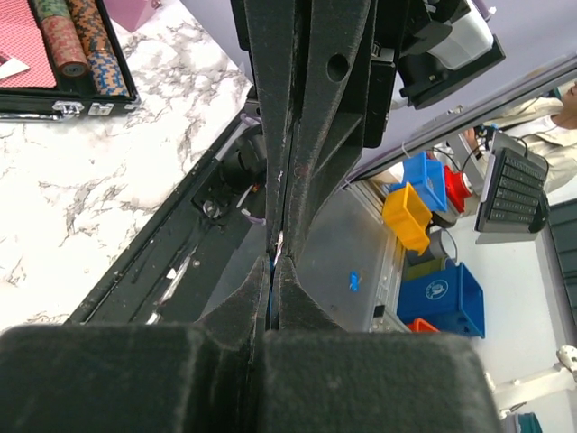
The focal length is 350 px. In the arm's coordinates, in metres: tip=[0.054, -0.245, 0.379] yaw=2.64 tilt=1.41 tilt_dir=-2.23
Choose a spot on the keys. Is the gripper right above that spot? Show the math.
Keys: pixel (279, 241)
Where the gripper would land: (52, 347)
Offset right in the image ~ -0.005 m (measured parallel to the ground, though from here the point appears right of the landing spot)
Offset up in the image ~ 0.007 m
Image right, in the arm's axes = (cos(yaw), sin(yaw)) = (cos(2.64), sin(2.64)) = (-0.877, 0.481)
Image up, in the arm's axes = (-sin(yaw), cos(yaw)) = (-0.481, -0.877)
Move = offset right * image right + offset up * image up = -0.005 * (-0.877, 0.481) + 0.007 * (-0.481, -0.877) = (0.001, -0.009) m
Goal = tip + move = (0.054, -0.245) + (0.001, -0.009) = (0.055, -0.254) m
Length of the move = sqrt(0.001**2 + (-0.009)**2) = 0.009 m
Lined up (within 0.02 m)? 0.009 < 0.02, so yes
